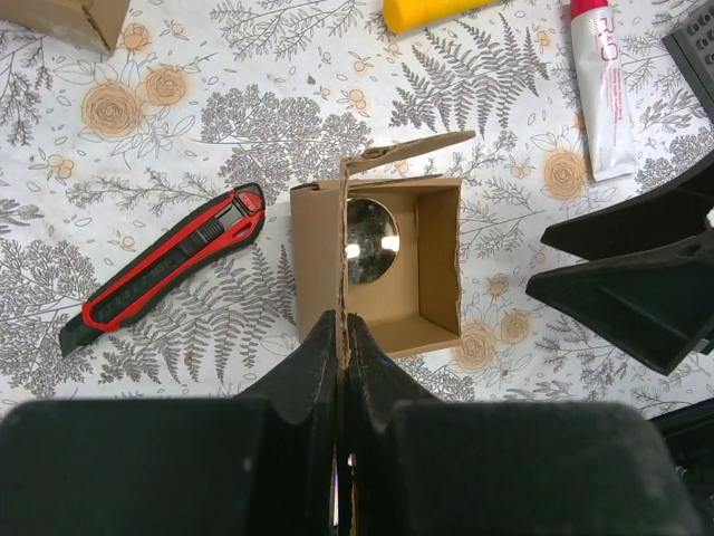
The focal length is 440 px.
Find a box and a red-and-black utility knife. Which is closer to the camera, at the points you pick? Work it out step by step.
Box: at (409, 307), depth: about 34.2 cm
Red-and-black utility knife: at (229, 222), depth: about 30.7 cm
Compare the depths: 30.7 < 34.2
Closer: red-and-black utility knife
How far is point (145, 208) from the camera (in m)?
0.31
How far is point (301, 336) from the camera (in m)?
0.32
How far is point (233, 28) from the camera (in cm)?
32.3
